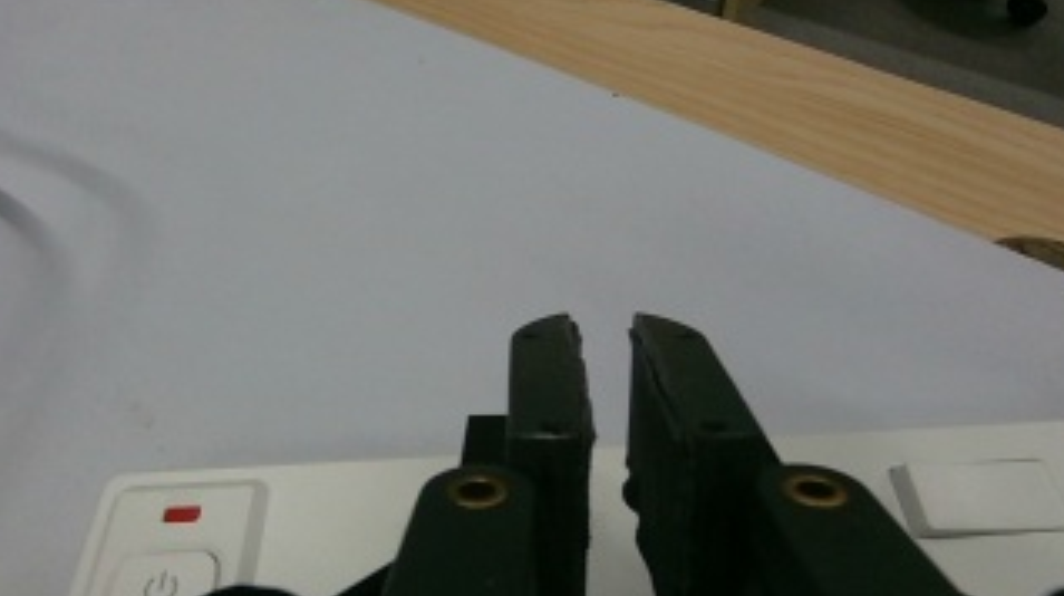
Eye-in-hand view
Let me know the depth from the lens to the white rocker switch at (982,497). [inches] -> 5.1
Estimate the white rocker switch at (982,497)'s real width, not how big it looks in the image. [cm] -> 1.3
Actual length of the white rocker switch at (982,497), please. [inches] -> 1.1
